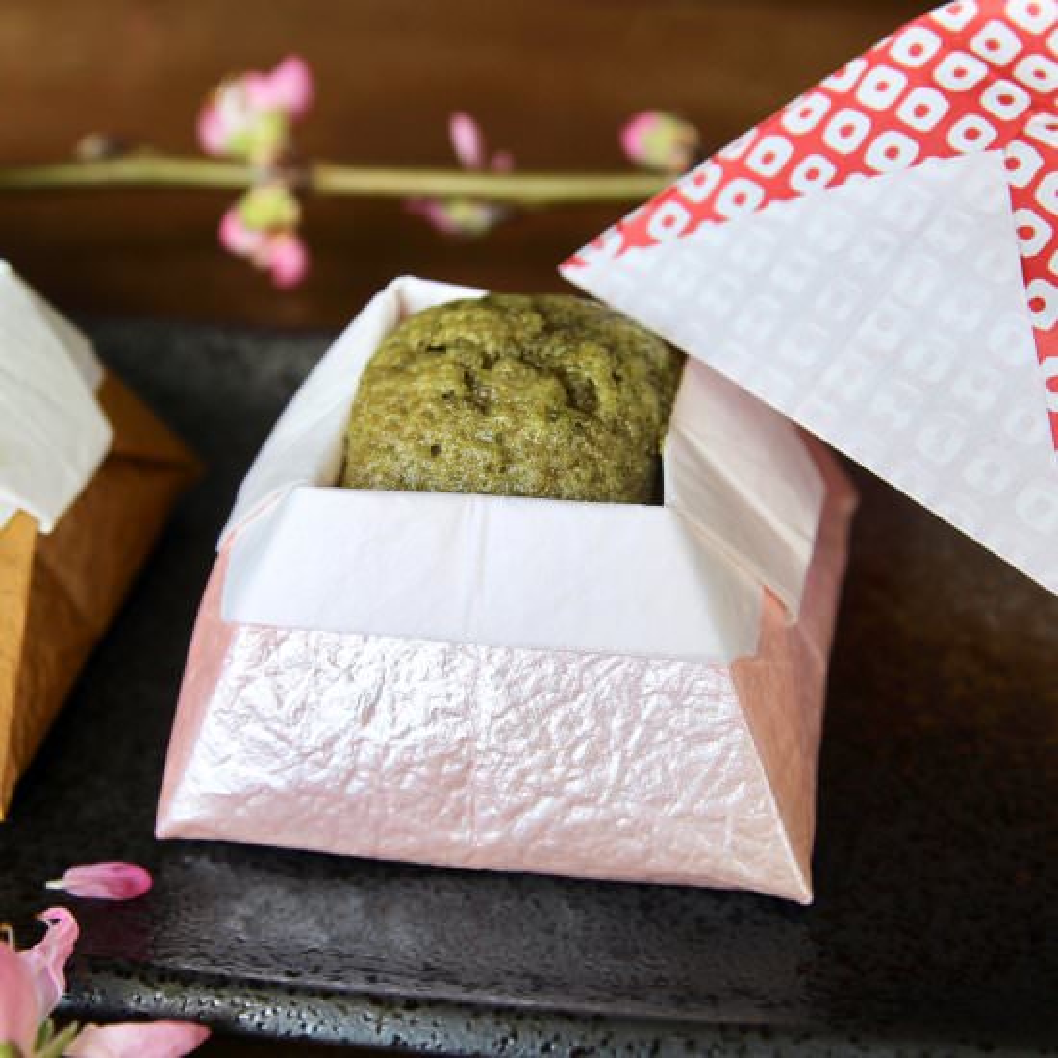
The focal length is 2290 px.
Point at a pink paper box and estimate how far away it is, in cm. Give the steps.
Location: (504, 726)
Opposite edges: (181, 708), (816, 737)
Size in the image = √((816 − 181)² + (737 − 708)²) = 636 px
True size ≈ 7.4 cm
Distance from the camera = focal length × true size / size in the image = 2290 × 7.4 / 636 = 26.6 cm
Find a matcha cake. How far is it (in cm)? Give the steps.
Location: (514, 403)
Opposite edges: (352, 410), (672, 395)
Size in the image = √((672 − 352)² + (410 − 395)²) = 320 px
True size ≈ 3.8 cm
Distance from the camera = focal length × true size / size in the image = 2290 × 3.8 / 320 = 27.2 cm
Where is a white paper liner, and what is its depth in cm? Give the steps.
Location: (524, 543)
Opposite edges: (229, 520), (812, 543)
Size in the image = √((812 − 229)² + (543 − 520)²) = 583 px
True size ≈ 6.7 cm
Distance from the camera = focal length × true size / size in the image = 2290 × 6.7 / 583 = 26.3 cm
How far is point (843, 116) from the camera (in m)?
0.27
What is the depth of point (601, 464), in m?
0.27
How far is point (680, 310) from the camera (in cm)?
27.7
